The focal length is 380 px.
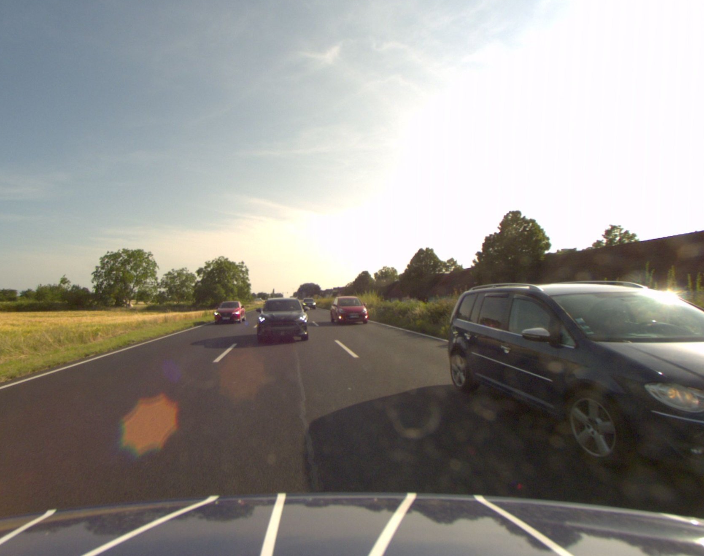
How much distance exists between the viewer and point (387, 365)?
940 cm

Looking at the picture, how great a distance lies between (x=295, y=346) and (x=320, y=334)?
4007 millimetres

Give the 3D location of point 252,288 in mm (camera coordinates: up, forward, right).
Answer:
(-1847, 66534, -18111)

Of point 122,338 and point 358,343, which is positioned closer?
point 358,343

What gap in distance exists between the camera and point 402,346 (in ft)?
42.6

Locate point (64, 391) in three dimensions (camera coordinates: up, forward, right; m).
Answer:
(-2.18, 6.40, -5.54)

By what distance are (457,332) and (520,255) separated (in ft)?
139

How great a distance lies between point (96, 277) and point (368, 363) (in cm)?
6084

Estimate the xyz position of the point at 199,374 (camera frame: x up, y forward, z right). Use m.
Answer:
(-2.19, 8.16, -3.51)

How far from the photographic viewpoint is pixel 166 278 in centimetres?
7067

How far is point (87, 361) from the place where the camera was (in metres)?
9.89

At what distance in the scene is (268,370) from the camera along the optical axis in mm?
8604

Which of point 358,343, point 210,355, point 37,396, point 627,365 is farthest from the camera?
point 358,343

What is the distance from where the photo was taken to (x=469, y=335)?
20.3 ft

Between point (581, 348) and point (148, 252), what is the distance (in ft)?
219

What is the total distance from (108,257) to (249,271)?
76.6 ft

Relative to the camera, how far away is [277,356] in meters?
10.7

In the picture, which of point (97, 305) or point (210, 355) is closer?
point (210, 355)

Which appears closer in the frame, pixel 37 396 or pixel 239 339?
pixel 37 396

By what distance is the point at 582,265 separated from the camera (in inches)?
1603

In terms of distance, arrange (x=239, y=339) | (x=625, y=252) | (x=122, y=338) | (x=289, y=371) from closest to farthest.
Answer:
1. (x=289, y=371)
2. (x=239, y=339)
3. (x=122, y=338)
4. (x=625, y=252)

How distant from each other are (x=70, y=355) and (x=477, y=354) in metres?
11.8

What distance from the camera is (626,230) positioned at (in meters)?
50.6
